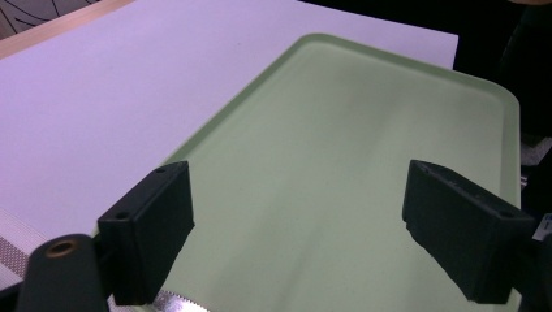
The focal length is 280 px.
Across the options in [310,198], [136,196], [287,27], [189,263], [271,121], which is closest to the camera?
[136,196]

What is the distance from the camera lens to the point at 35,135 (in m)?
0.28

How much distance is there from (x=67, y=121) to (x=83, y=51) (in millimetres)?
144

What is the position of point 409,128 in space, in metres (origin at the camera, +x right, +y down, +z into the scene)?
(0.142, -0.030, 0.300)

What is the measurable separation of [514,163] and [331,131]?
0.564ft

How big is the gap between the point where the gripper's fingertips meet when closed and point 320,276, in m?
0.12

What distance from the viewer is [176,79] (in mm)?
345

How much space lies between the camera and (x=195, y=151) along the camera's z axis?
10.44 inches

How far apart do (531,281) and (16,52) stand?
557 mm

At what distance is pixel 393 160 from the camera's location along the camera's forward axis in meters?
0.27

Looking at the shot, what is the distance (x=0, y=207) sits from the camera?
0.22 metres

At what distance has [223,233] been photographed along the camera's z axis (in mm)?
215

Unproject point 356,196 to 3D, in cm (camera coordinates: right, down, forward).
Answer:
(6.8, 3.5, 24.1)

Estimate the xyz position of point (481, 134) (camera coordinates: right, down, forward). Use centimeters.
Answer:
(21.9, -2.3, 29.9)

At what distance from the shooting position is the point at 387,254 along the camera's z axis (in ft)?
0.69

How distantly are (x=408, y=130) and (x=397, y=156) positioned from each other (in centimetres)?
4.3

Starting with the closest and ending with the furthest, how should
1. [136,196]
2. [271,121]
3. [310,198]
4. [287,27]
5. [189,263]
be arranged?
[136,196] → [189,263] → [310,198] → [271,121] → [287,27]

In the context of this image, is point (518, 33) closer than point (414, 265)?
No

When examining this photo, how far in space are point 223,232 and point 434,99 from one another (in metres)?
0.28

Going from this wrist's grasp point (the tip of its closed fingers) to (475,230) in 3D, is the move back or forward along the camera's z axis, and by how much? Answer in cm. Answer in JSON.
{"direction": "back", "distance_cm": 5.5}

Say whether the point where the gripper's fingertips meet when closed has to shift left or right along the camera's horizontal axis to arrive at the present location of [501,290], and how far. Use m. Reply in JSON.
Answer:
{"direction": "right", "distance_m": 0.037}

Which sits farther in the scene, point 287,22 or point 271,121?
point 287,22

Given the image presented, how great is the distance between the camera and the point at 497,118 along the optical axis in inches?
12.46

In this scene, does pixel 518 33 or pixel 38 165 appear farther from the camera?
pixel 518 33

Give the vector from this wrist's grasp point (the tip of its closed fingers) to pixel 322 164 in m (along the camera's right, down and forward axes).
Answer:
(0.033, 0.000, 0.149)

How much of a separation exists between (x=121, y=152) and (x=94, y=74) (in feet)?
0.48

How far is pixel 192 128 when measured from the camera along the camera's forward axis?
29.2 cm
